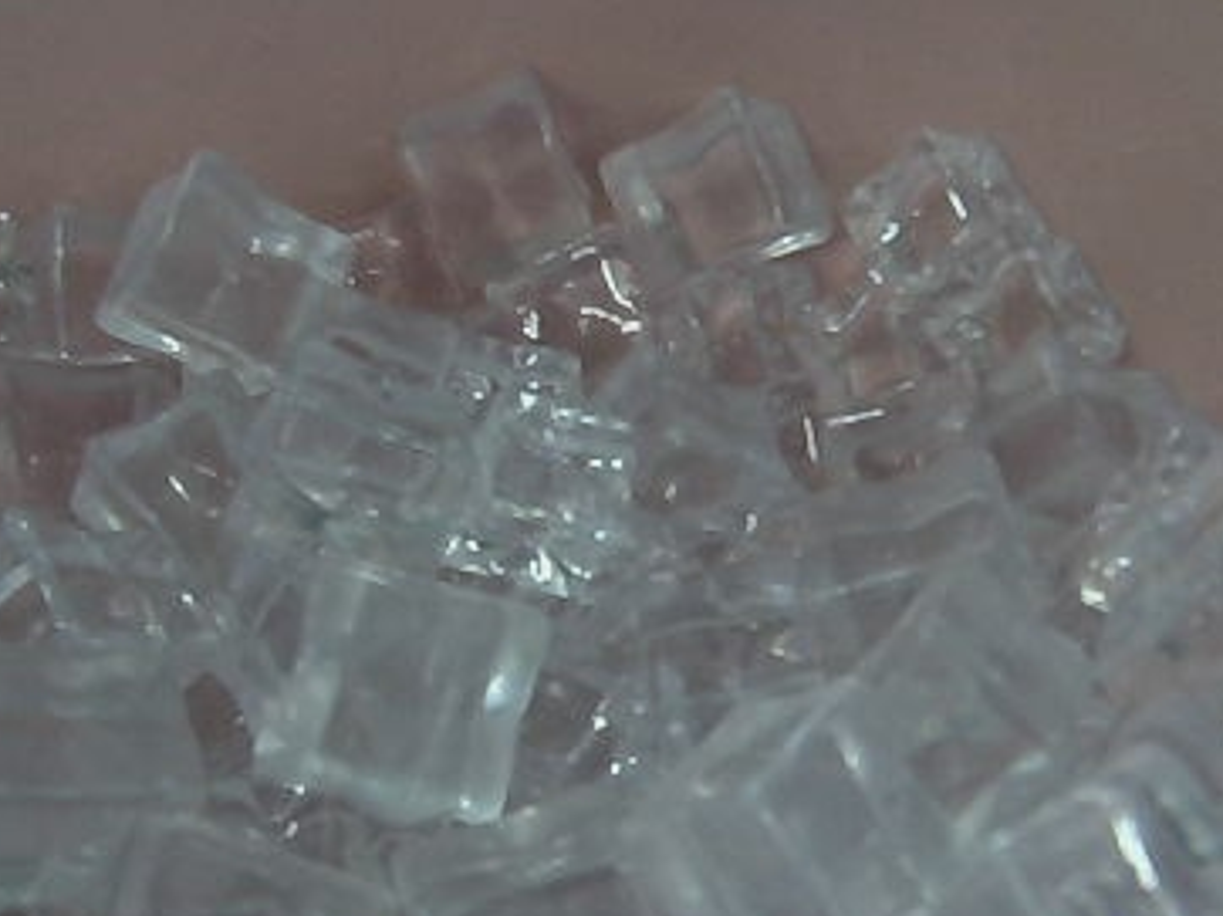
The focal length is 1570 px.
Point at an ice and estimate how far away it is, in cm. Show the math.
Position in the image: (217, 275)
Edge pixels: (132, 222), (296, 329)
Size in pixels = √((296 − 132)² + (329 − 222)²) = 196 px
Real size ≈ 2.5 cm
Depth = focal length × real size / size in pixels = 1570 × 2.5 / 196 = 20.0 cm
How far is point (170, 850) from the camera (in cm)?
15.6
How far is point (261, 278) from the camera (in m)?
0.21
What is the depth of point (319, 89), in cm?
22.3
